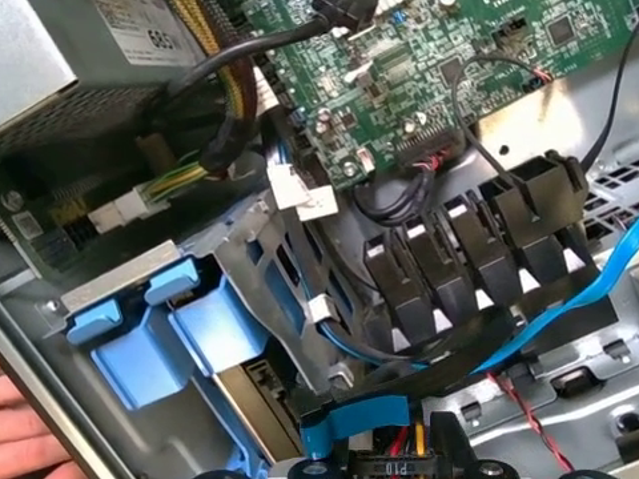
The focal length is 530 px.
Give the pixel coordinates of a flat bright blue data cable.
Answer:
[356, 414]

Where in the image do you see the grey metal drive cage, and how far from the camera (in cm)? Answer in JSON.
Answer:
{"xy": [268, 252], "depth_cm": 21.8}

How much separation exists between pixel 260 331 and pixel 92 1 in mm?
124

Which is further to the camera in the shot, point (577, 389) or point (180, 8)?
point (577, 389)

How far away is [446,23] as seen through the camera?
0.266m

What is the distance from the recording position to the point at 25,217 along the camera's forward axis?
0.191 meters

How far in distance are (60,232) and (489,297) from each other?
6.74 inches

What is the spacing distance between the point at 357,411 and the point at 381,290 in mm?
109

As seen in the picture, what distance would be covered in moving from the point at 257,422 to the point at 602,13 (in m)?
0.257

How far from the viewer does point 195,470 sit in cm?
22.8

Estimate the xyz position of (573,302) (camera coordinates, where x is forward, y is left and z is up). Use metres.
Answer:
(0.179, -0.089, -0.022)

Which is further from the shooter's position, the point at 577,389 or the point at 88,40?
the point at 577,389

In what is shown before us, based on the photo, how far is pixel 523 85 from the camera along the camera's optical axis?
268 mm

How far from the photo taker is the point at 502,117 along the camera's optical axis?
29.2 centimetres

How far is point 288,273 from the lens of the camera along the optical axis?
22.8 cm

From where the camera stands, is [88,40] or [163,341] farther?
[163,341]

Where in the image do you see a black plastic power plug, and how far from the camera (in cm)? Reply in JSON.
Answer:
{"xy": [394, 467], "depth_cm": 11.6}

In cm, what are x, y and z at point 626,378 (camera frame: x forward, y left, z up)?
(20.9, -12.7, -5.8)

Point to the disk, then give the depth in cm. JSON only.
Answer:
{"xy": [214, 335], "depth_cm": 17.6}

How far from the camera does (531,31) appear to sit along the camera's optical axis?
0.866 feet

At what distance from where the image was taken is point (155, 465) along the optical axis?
0.673 ft
